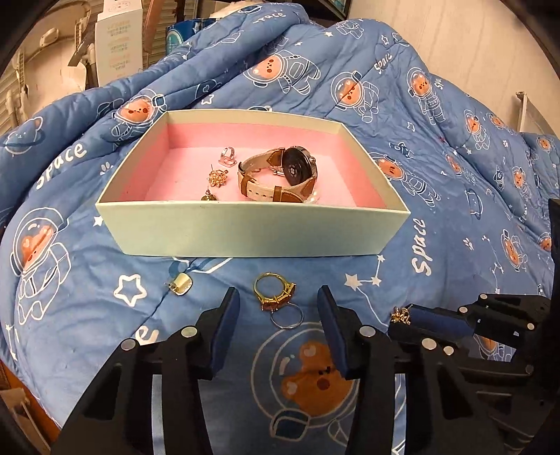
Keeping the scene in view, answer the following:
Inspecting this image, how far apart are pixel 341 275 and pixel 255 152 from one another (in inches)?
6.42

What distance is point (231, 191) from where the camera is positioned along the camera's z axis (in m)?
0.180

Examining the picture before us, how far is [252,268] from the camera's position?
0.447ft

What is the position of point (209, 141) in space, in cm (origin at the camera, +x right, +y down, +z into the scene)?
(-7.8, -10.6, 21.5)

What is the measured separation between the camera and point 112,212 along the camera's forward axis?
92mm

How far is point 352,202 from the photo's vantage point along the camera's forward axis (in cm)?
20.1

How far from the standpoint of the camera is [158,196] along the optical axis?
0.162 metres

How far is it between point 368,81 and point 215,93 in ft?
0.863

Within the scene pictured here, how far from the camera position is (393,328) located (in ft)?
0.391

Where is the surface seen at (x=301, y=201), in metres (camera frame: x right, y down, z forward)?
(0.016, -0.025, 0.158)

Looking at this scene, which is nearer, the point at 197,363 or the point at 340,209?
the point at 197,363

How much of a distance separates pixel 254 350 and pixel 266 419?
0.040 m

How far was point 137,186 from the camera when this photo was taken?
13.8 cm

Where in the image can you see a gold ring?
(275, 291)

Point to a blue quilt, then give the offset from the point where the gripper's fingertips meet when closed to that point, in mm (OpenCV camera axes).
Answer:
(105, 315), offset (-105, 13, -40)

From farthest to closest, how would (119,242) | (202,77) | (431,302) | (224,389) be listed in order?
(202,77) > (431,302) > (119,242) > (224,389)

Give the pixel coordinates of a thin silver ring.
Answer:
[287, 317]

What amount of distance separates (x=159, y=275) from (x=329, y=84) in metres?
0.355

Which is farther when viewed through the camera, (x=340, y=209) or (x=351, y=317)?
(x=340, y=209)

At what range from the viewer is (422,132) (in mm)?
349
